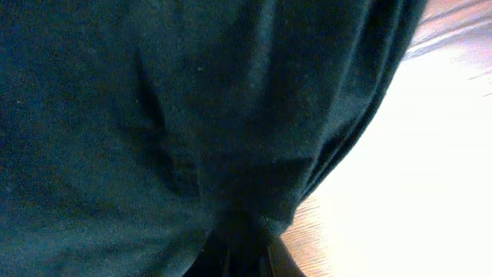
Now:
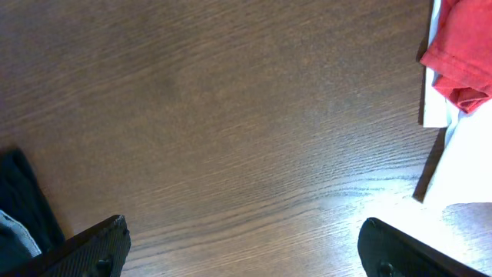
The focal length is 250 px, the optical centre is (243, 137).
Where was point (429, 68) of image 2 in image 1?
out of view
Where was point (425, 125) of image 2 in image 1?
out of view
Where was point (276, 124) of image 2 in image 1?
out of view
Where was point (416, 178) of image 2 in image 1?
out of view
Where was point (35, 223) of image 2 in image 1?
out of view
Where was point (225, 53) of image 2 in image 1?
out of view
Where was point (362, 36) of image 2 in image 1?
out of view
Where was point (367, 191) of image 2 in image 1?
out of view
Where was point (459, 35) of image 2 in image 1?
out of view
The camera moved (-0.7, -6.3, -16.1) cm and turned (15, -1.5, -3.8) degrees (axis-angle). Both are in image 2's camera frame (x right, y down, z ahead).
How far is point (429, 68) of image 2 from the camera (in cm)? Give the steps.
Same point in image 1: out of view, so can't triangulate
Depth ≈ 21.9 cm
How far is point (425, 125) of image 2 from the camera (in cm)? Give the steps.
Same point in image 1: out of view, so can't triangulate
Depth ≈ 22.7 cm
